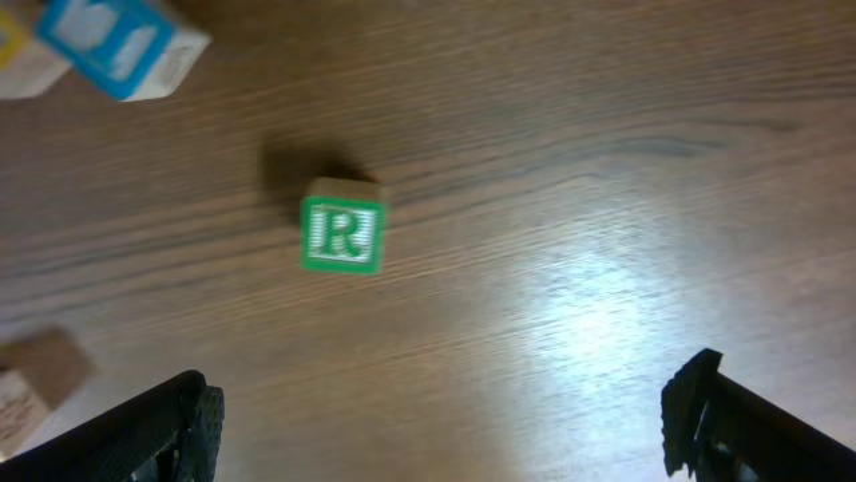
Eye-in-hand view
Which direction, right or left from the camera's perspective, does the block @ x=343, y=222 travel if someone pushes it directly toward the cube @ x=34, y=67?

left

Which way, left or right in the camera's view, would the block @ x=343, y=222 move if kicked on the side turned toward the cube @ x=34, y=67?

right

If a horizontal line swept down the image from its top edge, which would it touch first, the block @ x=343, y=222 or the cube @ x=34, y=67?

the cube

